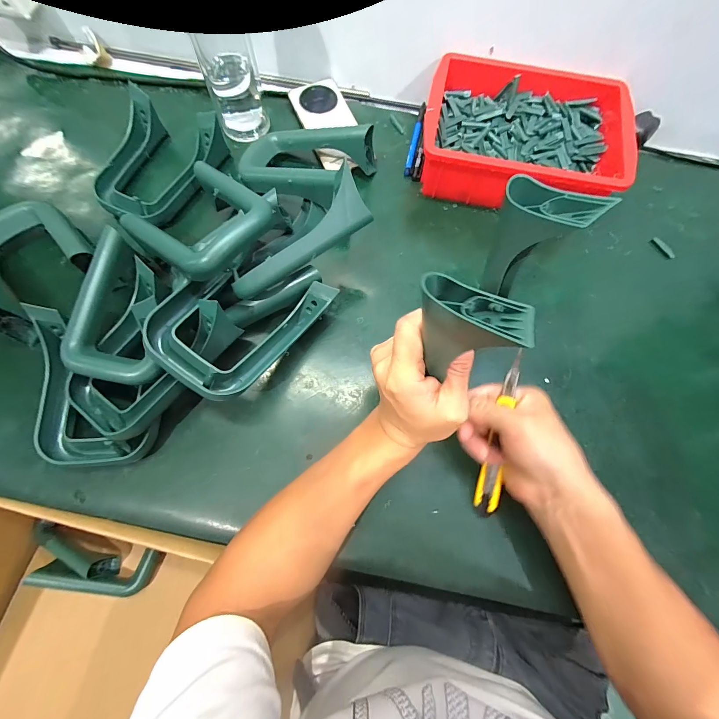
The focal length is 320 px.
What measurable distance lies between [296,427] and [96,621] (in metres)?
0.493

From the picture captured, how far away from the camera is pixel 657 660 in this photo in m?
0.223

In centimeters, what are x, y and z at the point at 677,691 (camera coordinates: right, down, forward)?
(21.8, 22.7, 21.6)

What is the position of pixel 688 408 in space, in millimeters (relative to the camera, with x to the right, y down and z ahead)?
(382, 57, 367)

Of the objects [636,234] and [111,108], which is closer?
[636,234]

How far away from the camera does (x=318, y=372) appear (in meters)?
0.362

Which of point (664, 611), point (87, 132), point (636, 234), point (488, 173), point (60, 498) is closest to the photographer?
point (664, 611)

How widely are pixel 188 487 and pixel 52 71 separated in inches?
26.55

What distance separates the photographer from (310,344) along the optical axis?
374 mm

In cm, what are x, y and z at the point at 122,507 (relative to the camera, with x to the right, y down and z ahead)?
(-23.8, 14.9, 31.8)

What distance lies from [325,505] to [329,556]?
0.044m

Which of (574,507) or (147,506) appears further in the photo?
(147,506)

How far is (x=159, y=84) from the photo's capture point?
1.598 feet

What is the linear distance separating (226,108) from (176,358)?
38.7 centimetres

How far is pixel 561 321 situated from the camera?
385 mm

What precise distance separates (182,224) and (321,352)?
25.2cm

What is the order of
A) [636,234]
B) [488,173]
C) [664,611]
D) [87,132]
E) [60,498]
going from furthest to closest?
[87,132]
[636,234]
[488,173]
[60,498]
[664,611]

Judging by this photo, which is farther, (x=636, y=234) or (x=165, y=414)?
(x=636, y=234)

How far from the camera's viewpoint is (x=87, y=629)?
1.575ft

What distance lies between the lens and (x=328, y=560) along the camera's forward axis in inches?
10.44

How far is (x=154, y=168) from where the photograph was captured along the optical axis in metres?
0.450

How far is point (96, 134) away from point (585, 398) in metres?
0.755

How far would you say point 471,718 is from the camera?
0.233 metres
